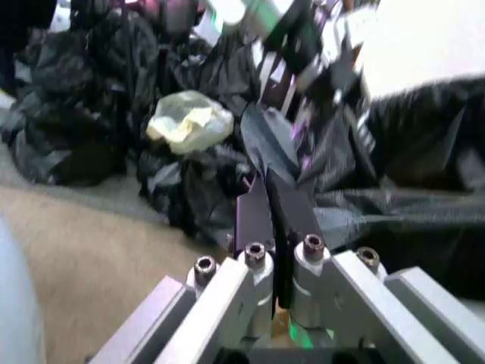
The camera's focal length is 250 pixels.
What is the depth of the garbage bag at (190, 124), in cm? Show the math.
True size ≈ 22.9 cm
Edge pixels: (157, 107), (221, 141)
Size in the image = sqrt((221 - 157)^2 + (141 - 107)^2) = 72 px
Distance = focal length * true size / size in the image = 250 * 22.9 / 72 = 79.5 cm
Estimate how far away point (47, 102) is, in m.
0.683
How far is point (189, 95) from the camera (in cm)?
85.1
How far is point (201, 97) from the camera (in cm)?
85.4
